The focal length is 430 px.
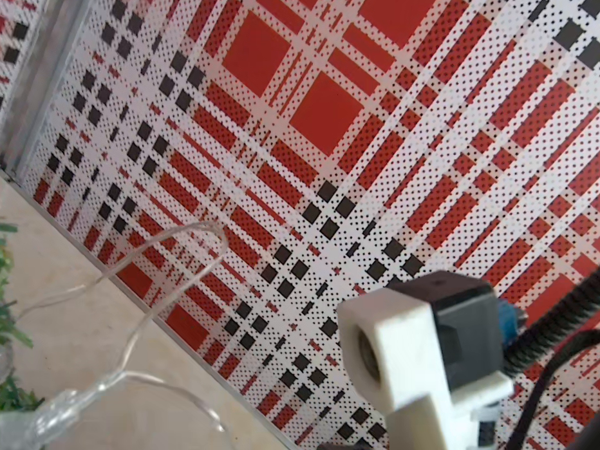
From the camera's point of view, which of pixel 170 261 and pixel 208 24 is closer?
pixel 208 24

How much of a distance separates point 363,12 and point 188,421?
1.589 feet

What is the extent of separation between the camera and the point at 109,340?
50.1 centimetres

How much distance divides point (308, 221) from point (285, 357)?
190mm

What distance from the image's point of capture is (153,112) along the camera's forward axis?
62.5 centimetres

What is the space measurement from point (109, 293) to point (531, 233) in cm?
52.7

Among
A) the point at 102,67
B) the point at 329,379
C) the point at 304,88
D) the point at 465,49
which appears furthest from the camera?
the point at 102,67

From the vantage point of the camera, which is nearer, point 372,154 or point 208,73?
point 372,154

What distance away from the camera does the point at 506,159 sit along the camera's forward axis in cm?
50.6

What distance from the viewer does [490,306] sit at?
133 mm

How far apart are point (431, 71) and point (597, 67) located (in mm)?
165

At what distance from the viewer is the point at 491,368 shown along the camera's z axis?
0.443ft

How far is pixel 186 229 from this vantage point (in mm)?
633

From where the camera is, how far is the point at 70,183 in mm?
682

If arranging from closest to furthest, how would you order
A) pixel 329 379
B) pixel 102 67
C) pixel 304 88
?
pixel 304 88 → pixel 329 379 → pixel 102 67

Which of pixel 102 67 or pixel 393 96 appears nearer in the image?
pixel 393 96

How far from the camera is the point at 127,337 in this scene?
520 millimetres

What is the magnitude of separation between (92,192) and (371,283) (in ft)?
1.448

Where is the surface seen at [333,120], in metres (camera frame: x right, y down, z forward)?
(0.041, -0.117, 0.555)

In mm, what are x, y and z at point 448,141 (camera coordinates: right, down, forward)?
(172, -88, 520)

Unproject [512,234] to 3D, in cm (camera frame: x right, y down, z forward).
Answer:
(24.9, 1.3, 51.2)

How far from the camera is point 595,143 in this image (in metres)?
0.480

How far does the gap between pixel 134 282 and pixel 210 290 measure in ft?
0.436
